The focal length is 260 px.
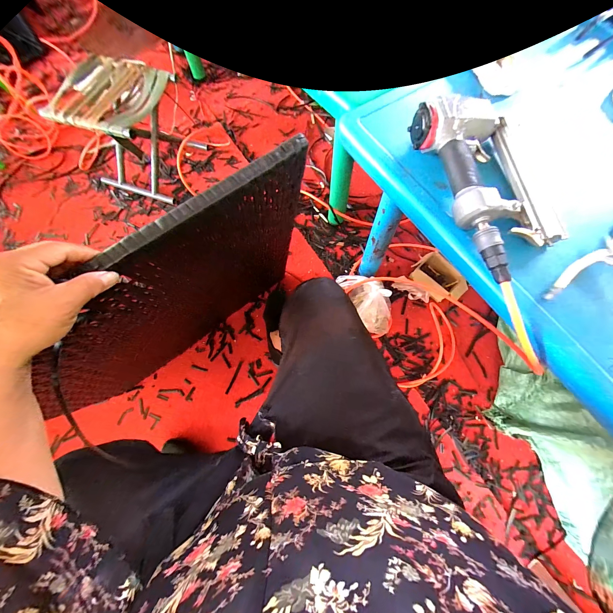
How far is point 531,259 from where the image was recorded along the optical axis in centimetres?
37.0

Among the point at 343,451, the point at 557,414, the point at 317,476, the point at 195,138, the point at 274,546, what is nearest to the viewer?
the point at 274,546

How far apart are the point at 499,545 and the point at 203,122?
151.9cm

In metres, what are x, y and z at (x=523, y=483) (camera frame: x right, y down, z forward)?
(0.598, 0.489, 0.714)

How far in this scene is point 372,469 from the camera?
0.883 ft

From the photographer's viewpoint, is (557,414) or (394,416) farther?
(557,414)

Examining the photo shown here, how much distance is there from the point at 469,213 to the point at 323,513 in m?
0.383

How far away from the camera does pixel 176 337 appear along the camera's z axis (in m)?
0.884

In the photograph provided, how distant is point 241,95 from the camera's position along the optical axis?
1256 millimetres

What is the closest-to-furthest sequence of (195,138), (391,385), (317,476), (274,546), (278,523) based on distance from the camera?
(274,546) < (278,523) < (317,476) < (391,385) < (195,138)

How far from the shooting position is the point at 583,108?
0.459 m

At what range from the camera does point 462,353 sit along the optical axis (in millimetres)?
817

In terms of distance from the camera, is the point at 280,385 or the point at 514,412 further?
the point at 514,412

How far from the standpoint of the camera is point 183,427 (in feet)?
2.502

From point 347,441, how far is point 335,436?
0.057 ft

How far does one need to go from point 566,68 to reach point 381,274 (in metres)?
0.593

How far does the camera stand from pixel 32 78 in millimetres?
1075

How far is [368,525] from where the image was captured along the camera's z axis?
19.5cm

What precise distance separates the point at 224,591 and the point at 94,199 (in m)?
1.330

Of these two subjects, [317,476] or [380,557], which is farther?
[317,476]

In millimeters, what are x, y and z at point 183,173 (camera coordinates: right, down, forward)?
(-510, -555, 1077)

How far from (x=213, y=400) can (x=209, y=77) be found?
1.524 meters

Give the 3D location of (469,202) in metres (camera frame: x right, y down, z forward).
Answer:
(0.217, -0.138, 0.345)
